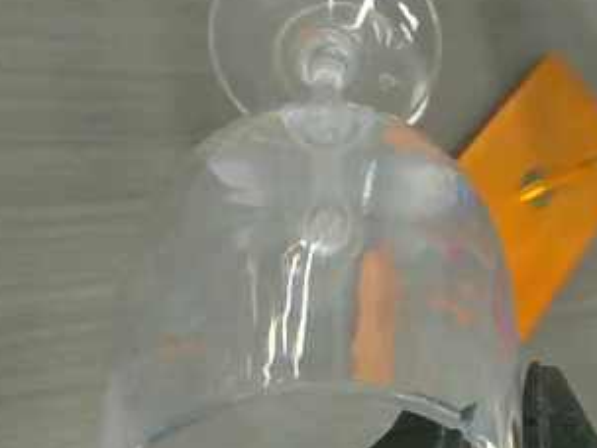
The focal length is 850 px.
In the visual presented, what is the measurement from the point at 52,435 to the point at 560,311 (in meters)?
0.355

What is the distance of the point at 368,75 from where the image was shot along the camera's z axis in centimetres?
26.5

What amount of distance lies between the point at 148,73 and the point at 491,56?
263 millimetres

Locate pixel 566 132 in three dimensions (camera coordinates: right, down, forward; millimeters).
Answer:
(209, -73, 643)

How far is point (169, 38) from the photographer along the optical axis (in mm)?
573

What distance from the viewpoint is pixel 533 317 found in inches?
23.23

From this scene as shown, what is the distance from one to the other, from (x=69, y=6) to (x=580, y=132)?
1.207 feet

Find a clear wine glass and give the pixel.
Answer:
[309,250]

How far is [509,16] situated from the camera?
2.227ft

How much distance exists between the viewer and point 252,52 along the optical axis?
0.258 m

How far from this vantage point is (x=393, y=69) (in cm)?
26.0

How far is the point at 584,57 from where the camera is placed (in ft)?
2.291

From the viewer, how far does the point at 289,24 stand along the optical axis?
252mm

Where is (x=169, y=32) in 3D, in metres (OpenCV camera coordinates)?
(-0.076, -0.120, 0.574)
